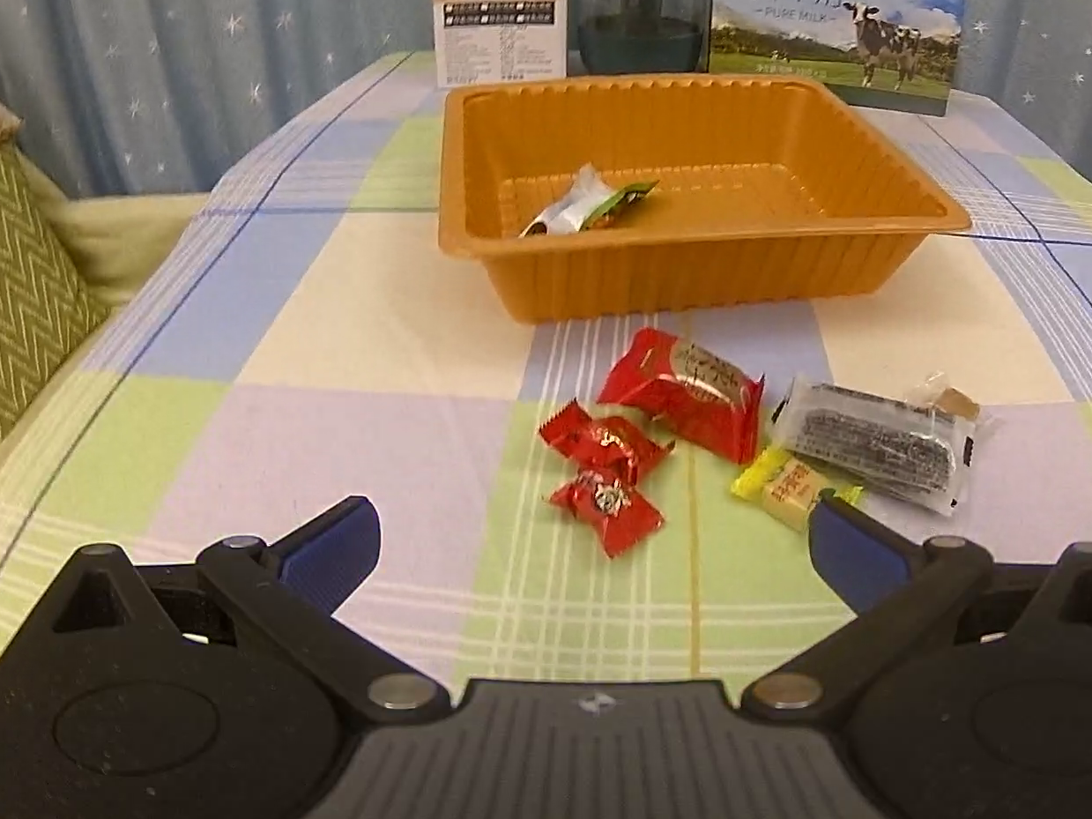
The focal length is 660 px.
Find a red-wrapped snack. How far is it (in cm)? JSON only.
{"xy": [693, 391], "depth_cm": 25.5}
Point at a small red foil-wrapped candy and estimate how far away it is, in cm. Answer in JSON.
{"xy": [600, 443], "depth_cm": 24.8}
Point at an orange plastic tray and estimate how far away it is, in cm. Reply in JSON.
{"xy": [781, 197], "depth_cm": 44.0}
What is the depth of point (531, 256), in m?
0.289
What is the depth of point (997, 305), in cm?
35.6
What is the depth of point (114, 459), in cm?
25.0
